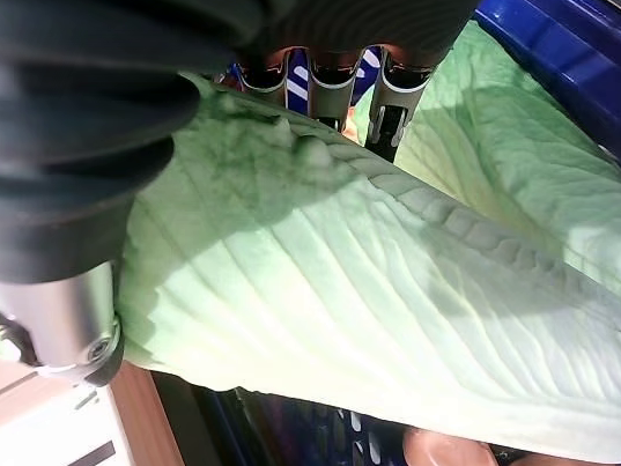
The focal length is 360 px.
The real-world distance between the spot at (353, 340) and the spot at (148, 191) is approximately seven centimetres.
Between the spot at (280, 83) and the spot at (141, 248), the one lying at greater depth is the spot at (280, 83).
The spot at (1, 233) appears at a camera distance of five centimetres.
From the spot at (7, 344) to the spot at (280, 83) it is eleven centimetres.
